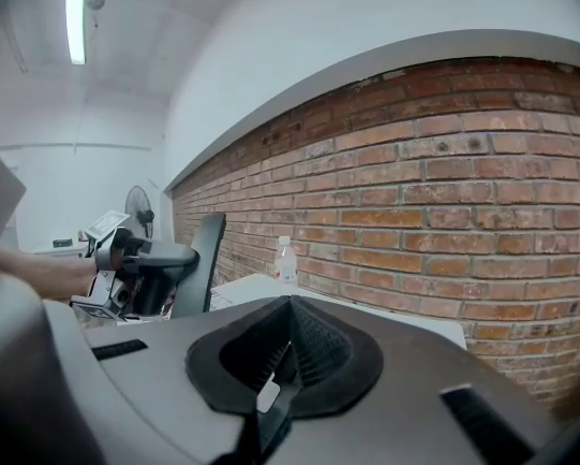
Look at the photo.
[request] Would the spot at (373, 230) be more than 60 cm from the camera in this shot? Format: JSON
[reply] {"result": false}
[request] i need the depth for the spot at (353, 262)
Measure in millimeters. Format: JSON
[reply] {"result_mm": 479}
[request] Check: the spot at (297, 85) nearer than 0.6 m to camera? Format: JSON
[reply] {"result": true}
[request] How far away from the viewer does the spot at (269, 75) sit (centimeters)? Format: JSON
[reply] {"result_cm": 41.8}
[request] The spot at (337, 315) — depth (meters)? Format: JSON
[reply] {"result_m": 0.086}
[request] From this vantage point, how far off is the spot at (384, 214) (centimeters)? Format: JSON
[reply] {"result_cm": 40.4}
